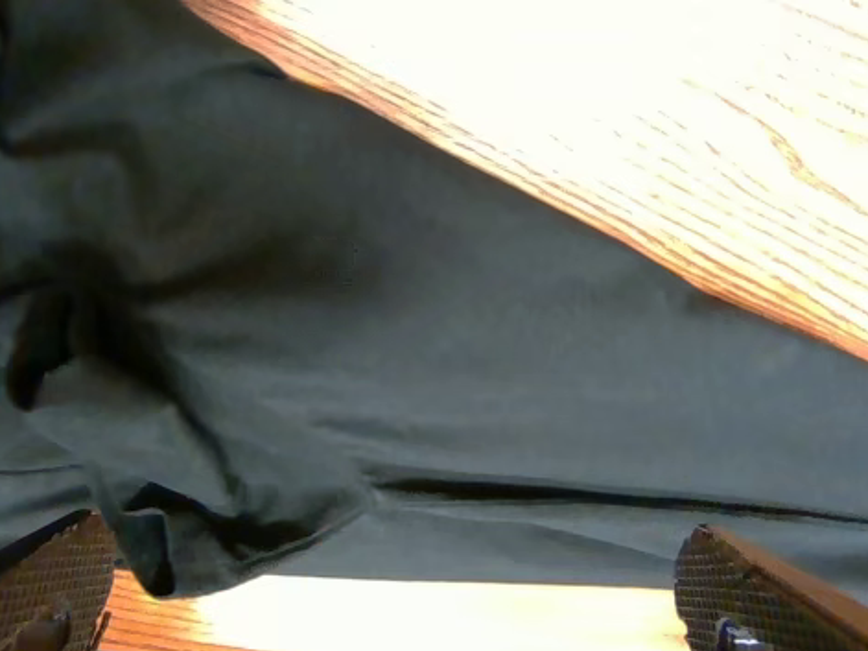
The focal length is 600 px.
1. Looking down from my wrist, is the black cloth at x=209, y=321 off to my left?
yep
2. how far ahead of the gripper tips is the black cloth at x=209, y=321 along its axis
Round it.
12 centimetres
